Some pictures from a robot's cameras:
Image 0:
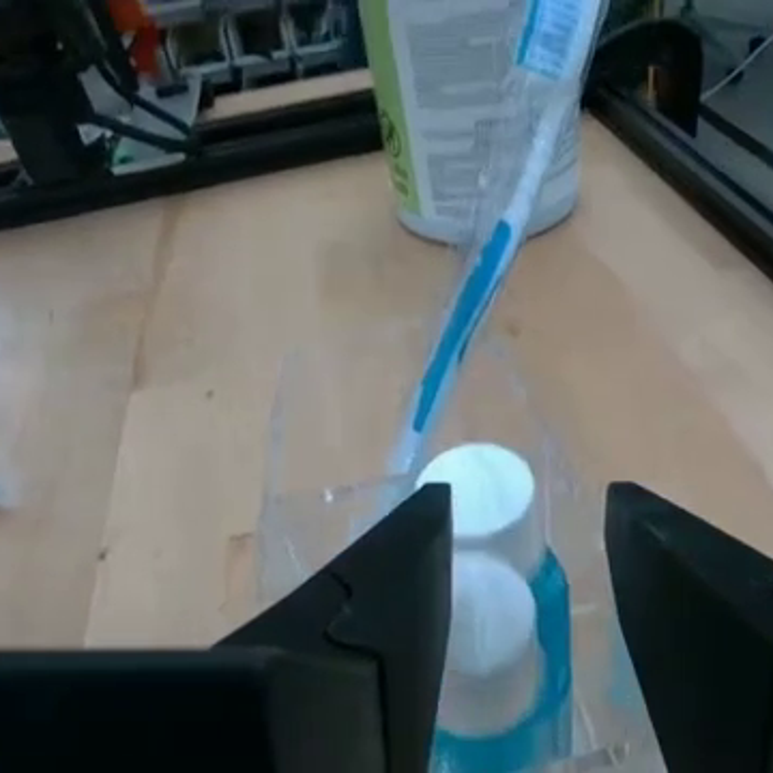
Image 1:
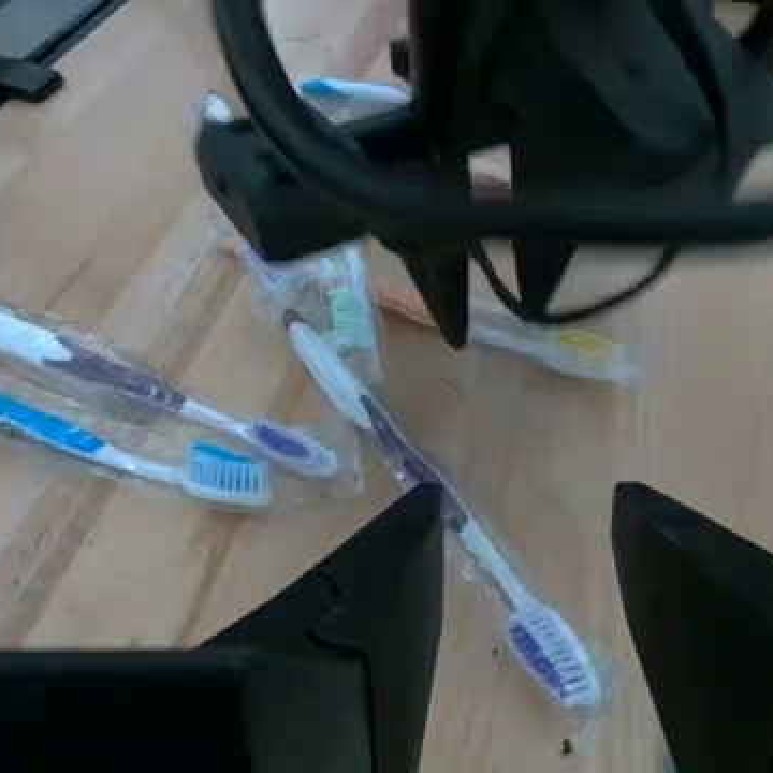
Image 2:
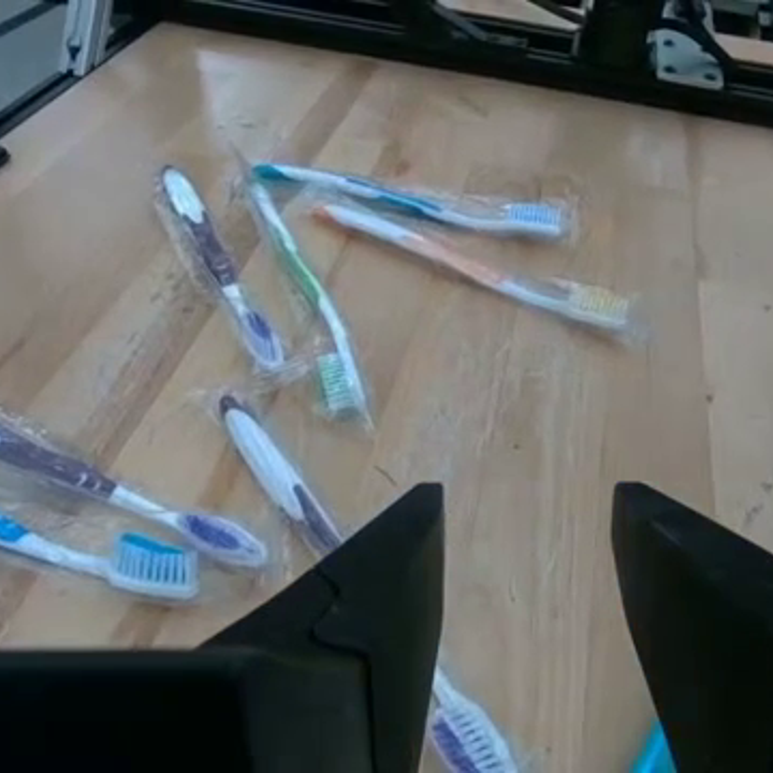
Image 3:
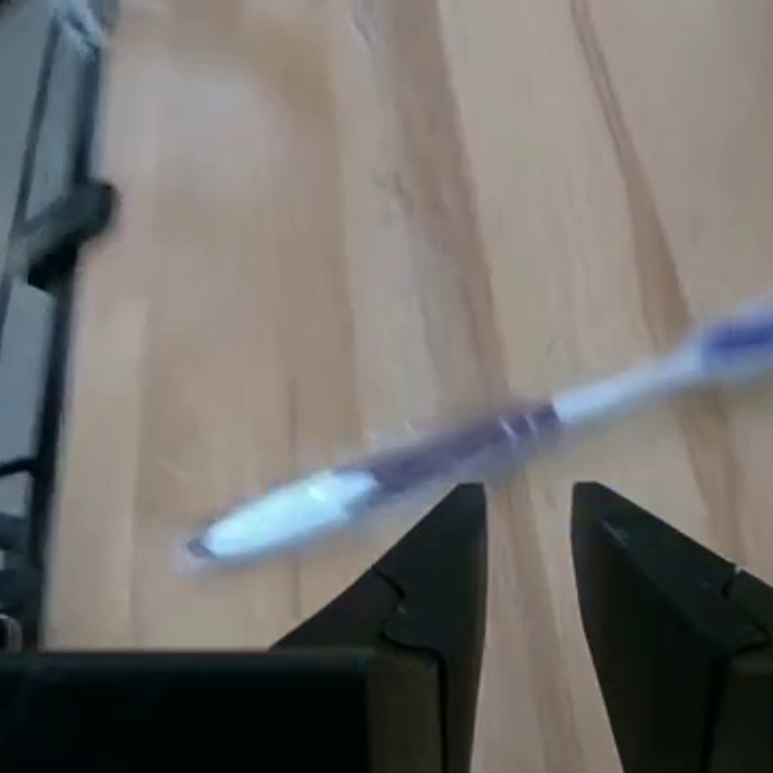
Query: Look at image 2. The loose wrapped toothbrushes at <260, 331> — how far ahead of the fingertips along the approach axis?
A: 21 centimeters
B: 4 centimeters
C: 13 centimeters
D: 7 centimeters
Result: A
